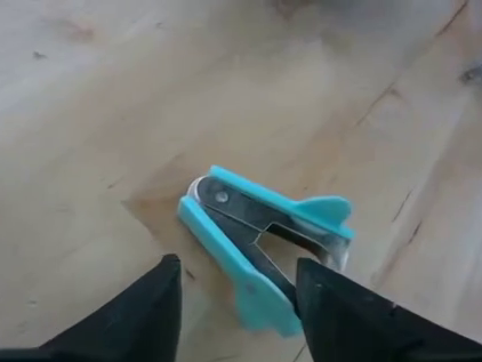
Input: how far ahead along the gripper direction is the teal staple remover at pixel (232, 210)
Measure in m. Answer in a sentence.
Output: Along the gripper's pointing direction, the teal staple remover at pixel (232, 210) lies ahead of the fingertips by 0.010m.
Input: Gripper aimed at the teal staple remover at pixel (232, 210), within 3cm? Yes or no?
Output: yes
